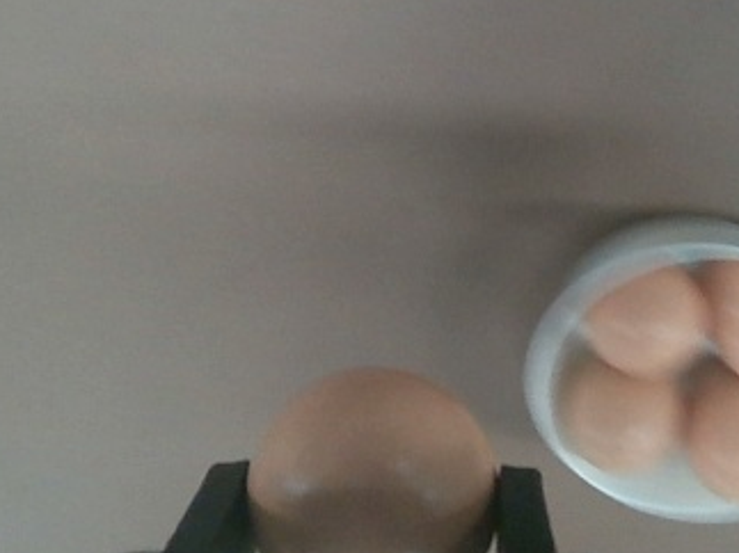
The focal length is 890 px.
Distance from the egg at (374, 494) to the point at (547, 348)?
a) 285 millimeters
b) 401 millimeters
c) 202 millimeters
c) 202 millimeters
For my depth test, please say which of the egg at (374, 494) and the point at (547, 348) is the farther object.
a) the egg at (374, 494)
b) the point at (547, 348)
b) the point at (547, 348)
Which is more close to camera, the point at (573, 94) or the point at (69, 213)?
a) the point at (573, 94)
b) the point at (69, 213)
a) the point at (573, 94)
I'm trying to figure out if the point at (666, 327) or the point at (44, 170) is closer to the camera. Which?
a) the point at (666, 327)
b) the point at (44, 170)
a) the point at (666, 327)
